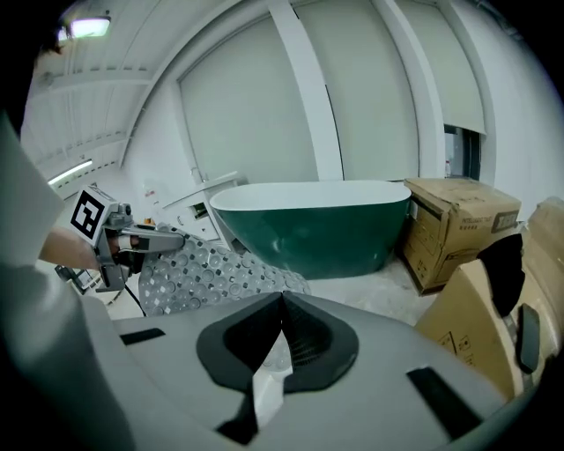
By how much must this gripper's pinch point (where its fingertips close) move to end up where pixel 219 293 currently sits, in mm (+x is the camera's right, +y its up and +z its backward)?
(-116, -73, -118)

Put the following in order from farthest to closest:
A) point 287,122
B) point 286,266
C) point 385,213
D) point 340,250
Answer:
point 287,122 → point 286,266 → point 340,250 → point 385,213

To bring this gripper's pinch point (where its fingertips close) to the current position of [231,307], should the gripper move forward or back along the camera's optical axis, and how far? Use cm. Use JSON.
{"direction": "back", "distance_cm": 3.1}

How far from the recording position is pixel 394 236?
58.7 centimetres

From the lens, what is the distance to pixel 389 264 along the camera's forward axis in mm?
753

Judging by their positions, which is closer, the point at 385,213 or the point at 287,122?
the point at 385,213

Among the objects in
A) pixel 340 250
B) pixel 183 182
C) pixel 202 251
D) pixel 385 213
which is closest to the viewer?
pixel 202 251

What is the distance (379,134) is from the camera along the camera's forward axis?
0.743 meters

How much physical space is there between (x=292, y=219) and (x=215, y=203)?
1.548 ft

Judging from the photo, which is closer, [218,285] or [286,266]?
[218,285]

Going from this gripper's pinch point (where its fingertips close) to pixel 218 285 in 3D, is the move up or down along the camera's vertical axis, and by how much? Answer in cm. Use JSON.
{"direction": "down", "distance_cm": 5.8}

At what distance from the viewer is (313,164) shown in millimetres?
1180

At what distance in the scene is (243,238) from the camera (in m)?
0.747

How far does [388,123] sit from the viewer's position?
0.679 metres

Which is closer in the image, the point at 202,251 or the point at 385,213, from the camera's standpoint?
the point at 202,251

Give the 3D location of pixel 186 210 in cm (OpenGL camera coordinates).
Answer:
(-97.0, 16.9, -114.1)

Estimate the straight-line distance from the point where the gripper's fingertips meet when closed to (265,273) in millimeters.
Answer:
205

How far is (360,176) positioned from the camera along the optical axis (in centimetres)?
94.5

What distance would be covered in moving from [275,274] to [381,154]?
1132mm

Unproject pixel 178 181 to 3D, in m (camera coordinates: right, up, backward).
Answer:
(-1.556, 0.692, -1.593)

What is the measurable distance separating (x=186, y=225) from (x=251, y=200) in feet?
2.680

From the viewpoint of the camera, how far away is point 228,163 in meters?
1.392

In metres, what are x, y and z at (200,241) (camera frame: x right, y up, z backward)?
(-0.161, -0.027, -0.230)

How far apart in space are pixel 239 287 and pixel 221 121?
5.571 feet

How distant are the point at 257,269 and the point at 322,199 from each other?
0.865m

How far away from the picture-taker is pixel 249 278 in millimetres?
269

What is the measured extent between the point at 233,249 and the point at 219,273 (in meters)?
1.070
